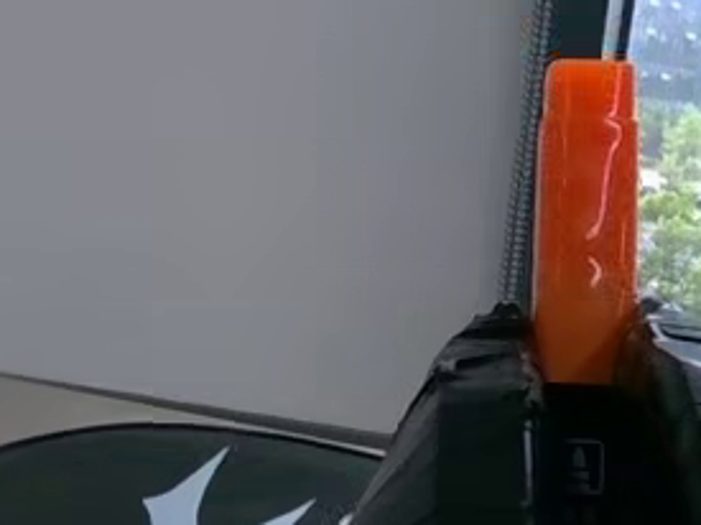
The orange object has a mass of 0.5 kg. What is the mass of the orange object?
0.5 kg
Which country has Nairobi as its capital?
Kenya
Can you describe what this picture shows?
A shiny orange object stands upright by a black wrapped-looking item, with a plain grey panel behind, a beaded chain and a window showing greenery on the right, and a dark rounded surface with pale pointed shapes at the lower left.
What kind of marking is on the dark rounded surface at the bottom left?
Pale, pointed spiky shapes
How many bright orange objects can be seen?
There is one bright orange object.
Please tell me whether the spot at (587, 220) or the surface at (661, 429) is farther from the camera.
The spot at (587, 220)
